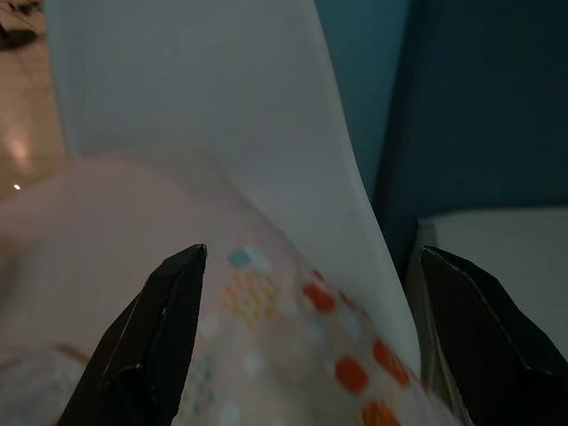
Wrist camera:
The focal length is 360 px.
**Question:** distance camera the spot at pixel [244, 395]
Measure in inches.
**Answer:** 11.5 in

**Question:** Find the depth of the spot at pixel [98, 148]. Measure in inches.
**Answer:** 17.9 in

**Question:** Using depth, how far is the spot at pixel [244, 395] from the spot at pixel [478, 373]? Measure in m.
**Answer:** 0.253 m

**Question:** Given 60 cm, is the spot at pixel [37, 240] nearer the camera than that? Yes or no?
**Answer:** yes

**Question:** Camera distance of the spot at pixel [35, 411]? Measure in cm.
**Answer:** 28.2 cm

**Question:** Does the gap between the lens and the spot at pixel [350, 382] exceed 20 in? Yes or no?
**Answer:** no

